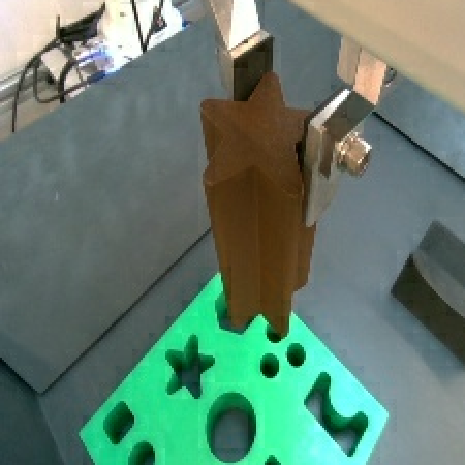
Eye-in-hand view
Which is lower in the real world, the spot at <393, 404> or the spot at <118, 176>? the spot at <393, 404>
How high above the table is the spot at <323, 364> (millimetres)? 48 millimeters
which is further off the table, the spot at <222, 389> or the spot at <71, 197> the spot at <71, 197>
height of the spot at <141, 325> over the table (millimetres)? 0 millimeters
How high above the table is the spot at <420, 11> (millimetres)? 378 millimeters
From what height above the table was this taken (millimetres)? 408 millimeters
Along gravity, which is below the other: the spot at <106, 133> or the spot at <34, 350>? the spot at <34, 350>
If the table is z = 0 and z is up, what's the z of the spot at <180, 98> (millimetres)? 117 millimeters
